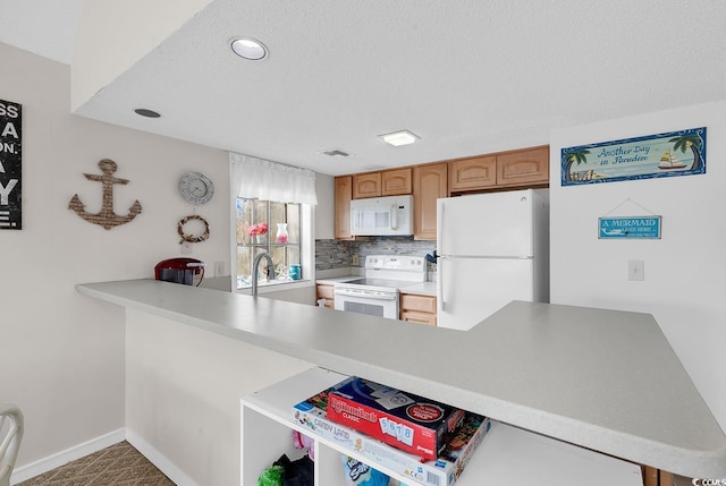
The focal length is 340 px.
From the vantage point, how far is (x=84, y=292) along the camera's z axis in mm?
2006

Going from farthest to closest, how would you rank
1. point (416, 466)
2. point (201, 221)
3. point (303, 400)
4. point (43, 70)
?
point (201, 221), point (43, 70), point (303, 400), point (416, 466)

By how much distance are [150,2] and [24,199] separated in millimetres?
1341

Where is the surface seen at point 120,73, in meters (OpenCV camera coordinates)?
(-1.12, -0.79, 1.59)

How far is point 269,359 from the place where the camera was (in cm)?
142

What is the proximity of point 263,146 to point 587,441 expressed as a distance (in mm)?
2700

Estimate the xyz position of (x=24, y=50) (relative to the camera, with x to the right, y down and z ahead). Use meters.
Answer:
(-1.86, -1.06, 1.88)

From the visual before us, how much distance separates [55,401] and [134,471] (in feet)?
2.06

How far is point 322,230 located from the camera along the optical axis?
388 centimetres

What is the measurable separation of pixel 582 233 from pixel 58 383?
11.0 feet

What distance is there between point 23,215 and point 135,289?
29.0 inches

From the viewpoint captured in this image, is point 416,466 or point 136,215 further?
point 136,215

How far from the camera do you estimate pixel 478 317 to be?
250 cm

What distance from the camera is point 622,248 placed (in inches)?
82.4

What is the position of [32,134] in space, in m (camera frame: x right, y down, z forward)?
(-1.85, -0.61, 1.92)

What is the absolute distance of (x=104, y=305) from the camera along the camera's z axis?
2.22 meters

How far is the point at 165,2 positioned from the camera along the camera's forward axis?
50.7 inches

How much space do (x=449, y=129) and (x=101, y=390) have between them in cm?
284

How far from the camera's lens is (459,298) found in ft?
8.45

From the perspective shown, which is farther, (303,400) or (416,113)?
(416,113)

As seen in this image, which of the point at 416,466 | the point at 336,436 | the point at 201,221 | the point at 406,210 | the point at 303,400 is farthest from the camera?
the point at 406,210

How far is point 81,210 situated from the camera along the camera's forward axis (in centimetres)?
208
